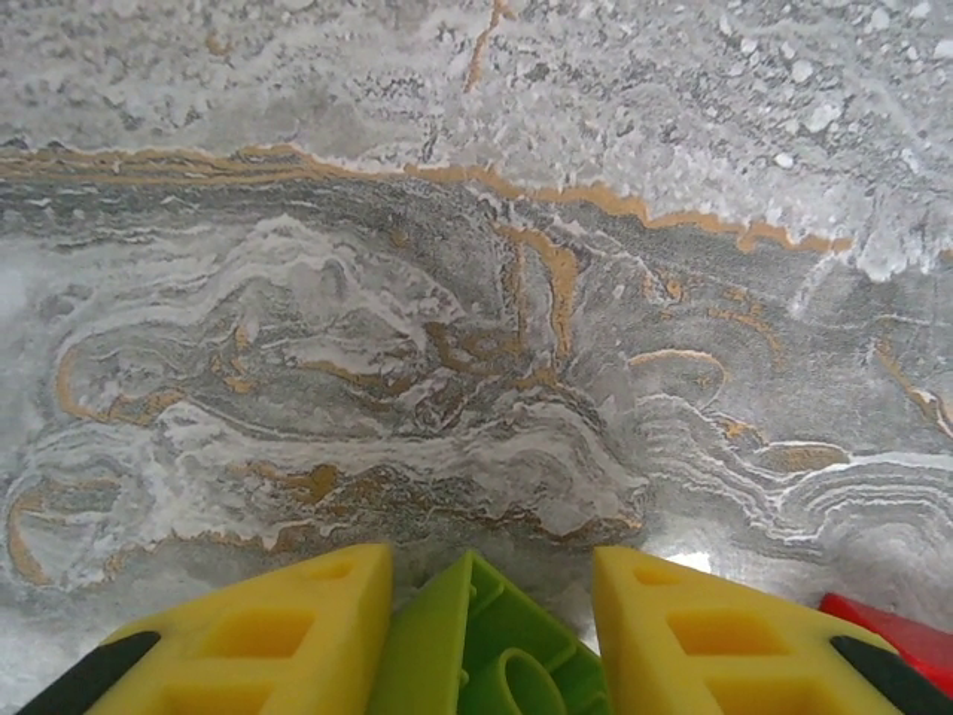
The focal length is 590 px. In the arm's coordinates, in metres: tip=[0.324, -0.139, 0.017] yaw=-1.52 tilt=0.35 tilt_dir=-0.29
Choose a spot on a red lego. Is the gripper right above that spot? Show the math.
Red lego: pixel (925, 647)
Going straight down, the gripper lands at: (491, 578)
Error right in the image ~ 0.072 m
Error up in the image ~ -0.014 m
Image right, in the arm's axes = (cos(yaw), sin(yaw)) = (cos(-1.52), sin(-1.52)) = (0.051, -0.999)
Image up, in the arm's axes = (-sin(yaw), cos(yaw)) = (0.999, 0.051)
Move = error right * image right + error up * image up = 0.072 * (0.051, -0.999) + (-0.014) * (0.999, 0.051) = (-0.010, -0.073) m
New position = tip + move = (0.324, -0.139) + (-0.010, -0.073) = (0.314, -0.212) m
Length of the move = sqrt((-0.010)**2 + (-0.073)**2) = 0.074 m
Lined up (within 0.02 m)? 0.074 >= 0.02, so no
